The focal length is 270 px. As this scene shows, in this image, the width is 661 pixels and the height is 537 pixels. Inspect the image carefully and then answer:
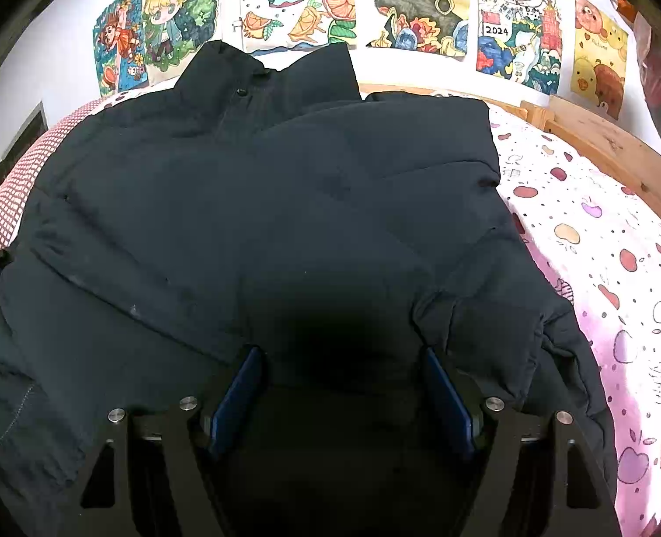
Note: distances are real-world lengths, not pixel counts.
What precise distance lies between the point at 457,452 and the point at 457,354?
49 mm

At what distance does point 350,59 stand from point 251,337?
31.8cm

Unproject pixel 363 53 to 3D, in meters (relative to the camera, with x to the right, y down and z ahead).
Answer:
(0.069, -0.482, 0.457)

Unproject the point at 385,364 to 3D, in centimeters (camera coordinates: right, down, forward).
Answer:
(2.3, 4.0, 10.6)

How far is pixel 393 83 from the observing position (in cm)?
48.2

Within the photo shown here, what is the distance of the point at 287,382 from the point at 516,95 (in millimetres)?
756

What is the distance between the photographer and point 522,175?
6.61 inches

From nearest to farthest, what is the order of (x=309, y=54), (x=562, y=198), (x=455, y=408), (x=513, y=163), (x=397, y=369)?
(x=455, y=408) < (x=397, y=369) < (x=562, y=198) < (x=513, y=163) < (x=309, y=54)

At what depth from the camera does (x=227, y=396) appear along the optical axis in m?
0.077

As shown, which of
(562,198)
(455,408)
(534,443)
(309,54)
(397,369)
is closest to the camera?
(534,443)

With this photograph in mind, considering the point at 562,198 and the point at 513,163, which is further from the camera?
the point at 513,163

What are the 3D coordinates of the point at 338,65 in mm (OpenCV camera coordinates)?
(7, -237, 248)

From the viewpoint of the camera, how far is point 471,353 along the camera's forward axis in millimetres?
102

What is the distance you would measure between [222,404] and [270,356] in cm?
3.9

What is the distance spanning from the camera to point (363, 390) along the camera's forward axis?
0.104 metres

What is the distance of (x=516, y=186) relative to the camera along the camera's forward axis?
0.160m

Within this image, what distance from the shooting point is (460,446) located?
61 mm

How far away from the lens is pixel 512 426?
2.17 inches

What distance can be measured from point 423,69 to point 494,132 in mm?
376

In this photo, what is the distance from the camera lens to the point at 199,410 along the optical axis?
0.219 feet

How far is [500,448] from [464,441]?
0.043 ft

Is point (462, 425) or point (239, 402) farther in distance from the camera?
point (239, 402)
